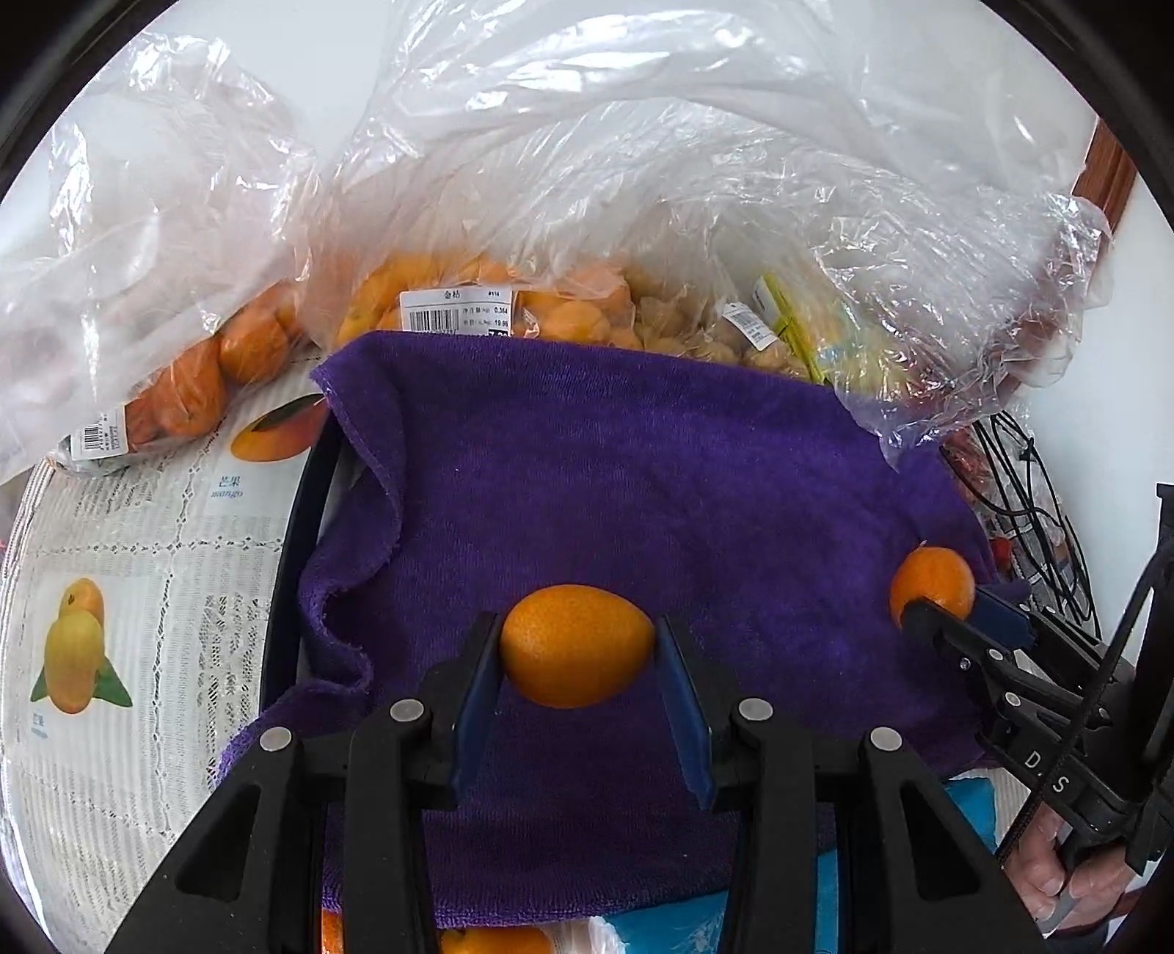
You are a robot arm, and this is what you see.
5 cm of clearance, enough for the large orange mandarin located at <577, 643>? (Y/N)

Y

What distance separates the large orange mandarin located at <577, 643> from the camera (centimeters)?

10.1 cm

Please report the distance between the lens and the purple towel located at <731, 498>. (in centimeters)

20.4 cm

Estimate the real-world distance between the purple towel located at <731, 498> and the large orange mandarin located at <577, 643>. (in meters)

0.131 m

